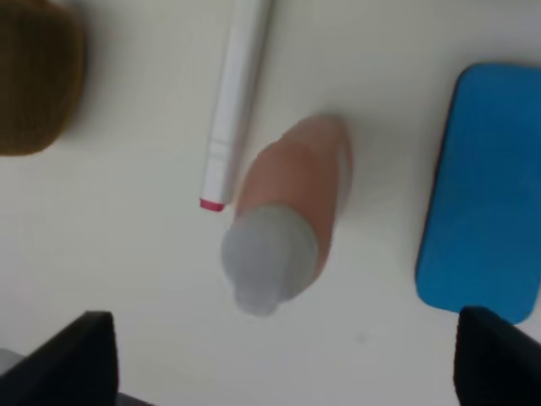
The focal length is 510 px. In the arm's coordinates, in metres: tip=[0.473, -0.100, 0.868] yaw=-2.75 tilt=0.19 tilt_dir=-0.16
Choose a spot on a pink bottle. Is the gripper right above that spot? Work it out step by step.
Pink bottle: at (292, 199)
Where the gripper would land: (300, 292)
Error right in the picture ≈ -0.005 m
Error up in the picture ≈ 0.020 m
Picture right, in the arm's axes = (cos(yaw), sin(yaw)) = (cos(-2.75), sin(-2.75)) = (-0.924, -0.382)
Picture up, in the arm's axes = (-sin(yaw), cos(yaw)) = (0.382, -0.924)
Move = error right × picture right + error up × picture up = -0.005 × (-0.924, -0.382) + 0.020 × (0.382, -0.924) = (0.012, -0.017) m
Target = tip + move = (0.473, -0.100) + (0.012, -0.017) = (0.485, -0.117) m
Distance to move = √(0.012² + (-0.017)²) = 0.021 m
Lined up (within 0.02 m)? 0.021 ≥ 0.02, so no
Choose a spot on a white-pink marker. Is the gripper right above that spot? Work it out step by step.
White-pink marker: at (238, 94)
Where the gripper would land: (300, 292)
Error right in the picture ≈ -0.040 m
Error up in the picture ≈ 0.045 m
Picture right, in the arm's axes = (cos(yaw), sin(yaw)) = (cos(-2.75), sin(-2.75)) = (-0.924, -0.382)
Picture up, in the arm's axes = (-sin(yaw), cos(yaw)) = (0.382, -0.924)
Move = error right × picture right + error up × picture up = -0.040 × (-0.924, -0.382) + 0.045 × (0.382, -0.924) = (0.054, -0.026) m
Target = tip + move = (0.473, -0.100) + (0.054, -0.026) = (0.527, -0.126) m
Distance to move = √(0.054² + (-0.026)²) = 0.060 m
Lined up (within 0.02 m)? 0.060 ≥ 0.02, so no
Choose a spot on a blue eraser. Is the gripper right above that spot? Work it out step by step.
Blue eraser: at (481, 229)
Where the gripper would land: (300, 292)
Error right in the picture ≈ 0.068 m
Error up in the picture ≈ -0.011 m (measured in the arm's xy plane; from this camera angle, the point appears above the landing spot)
Picture right, in the arm's axes = (cos(yaw), sin(yaw)) = (cos(-2.75), sin(-2.75)) = (-0.924, -0.382)
Picture up, in the arm's axes = (-sin(yaw), cos(yaw)) = (0.382, -0.924)
Move = error right × picture right + error up × picture up = 0.068 × (-0.924, -0.382) + (-0.011) × (0.382, -0.924) = (-0.067, -0.016) m
Target = tip + move = (0.473, -0.100) + (-0.067, -0.016) = (0.406, -0.116) m
Distance to move = √((-0.067)² + (-0.016)²) = 0.069 m
Lined up (within 0.02 m)? 0.069 ≥ 0.02, so no
